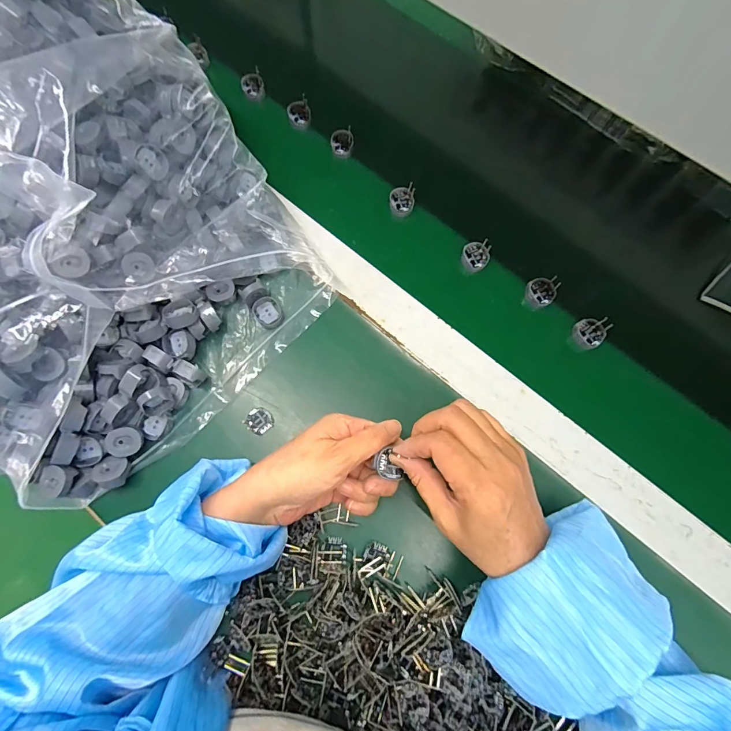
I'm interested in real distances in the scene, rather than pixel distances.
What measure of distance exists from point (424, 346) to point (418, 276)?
0.343 feet

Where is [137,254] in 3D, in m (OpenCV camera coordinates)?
(-0.194, -0.094, 0.344)

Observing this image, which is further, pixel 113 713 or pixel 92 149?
pixel 92 149

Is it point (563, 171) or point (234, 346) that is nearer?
point (234, 346)

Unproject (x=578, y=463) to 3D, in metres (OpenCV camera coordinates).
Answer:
(0.193, 0.089, 0.366)

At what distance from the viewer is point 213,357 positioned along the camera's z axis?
392 millimetres

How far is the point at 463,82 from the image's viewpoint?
56.3cm

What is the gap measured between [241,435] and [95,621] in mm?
163

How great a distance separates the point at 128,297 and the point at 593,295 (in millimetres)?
754

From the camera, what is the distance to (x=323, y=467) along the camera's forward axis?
0.287 meters

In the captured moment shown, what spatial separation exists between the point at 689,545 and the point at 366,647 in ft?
0.942

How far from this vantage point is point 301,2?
0.756 m

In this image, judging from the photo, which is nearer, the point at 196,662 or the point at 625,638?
the point at 625,638

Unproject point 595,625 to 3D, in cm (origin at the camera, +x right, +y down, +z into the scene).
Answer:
(13.5, 15.3, 23.8)

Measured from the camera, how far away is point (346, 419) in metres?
0.317

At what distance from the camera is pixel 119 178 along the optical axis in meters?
0.357

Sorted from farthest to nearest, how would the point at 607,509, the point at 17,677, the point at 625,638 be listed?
the point at 607,509, the point at 17,677, the point at 625,638

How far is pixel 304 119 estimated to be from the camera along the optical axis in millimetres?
475

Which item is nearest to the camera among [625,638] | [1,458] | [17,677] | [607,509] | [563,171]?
[625,638]

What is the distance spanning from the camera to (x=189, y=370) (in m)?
0.366

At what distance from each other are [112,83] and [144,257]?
141 mm

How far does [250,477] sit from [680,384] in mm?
783

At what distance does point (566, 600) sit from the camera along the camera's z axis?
0.244m
